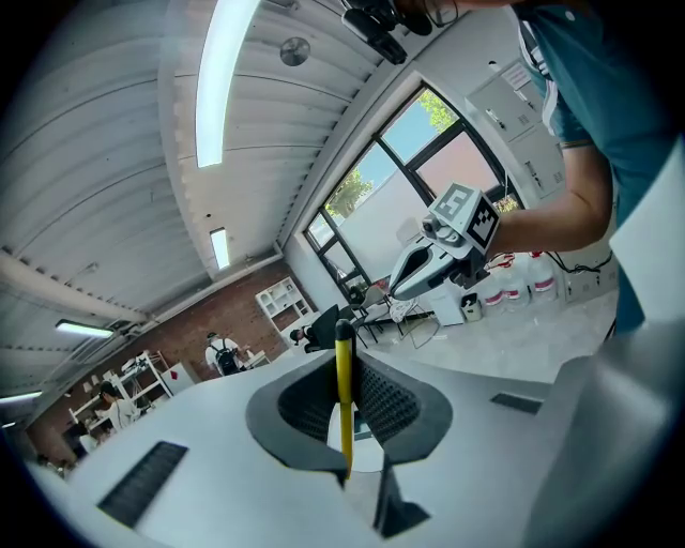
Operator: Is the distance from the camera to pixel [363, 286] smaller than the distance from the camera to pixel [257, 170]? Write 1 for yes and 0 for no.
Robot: 0
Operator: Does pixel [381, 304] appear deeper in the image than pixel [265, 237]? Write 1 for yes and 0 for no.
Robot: 0
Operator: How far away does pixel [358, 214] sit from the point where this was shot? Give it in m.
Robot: 3.16m.
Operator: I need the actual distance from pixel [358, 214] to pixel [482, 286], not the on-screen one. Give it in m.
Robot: 2.49m.
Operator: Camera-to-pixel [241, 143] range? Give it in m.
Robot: 1.38m.
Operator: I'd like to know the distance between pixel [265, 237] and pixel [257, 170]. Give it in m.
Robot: 2.34m.
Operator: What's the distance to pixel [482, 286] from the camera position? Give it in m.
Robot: 1.65m.
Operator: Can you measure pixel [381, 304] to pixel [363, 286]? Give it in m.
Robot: 0.82m.
